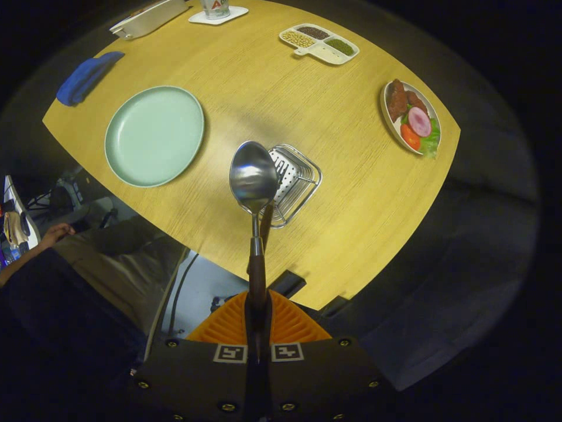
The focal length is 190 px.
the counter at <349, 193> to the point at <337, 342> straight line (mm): 318
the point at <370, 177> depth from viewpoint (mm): 342
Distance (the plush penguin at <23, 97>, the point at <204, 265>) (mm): not in view
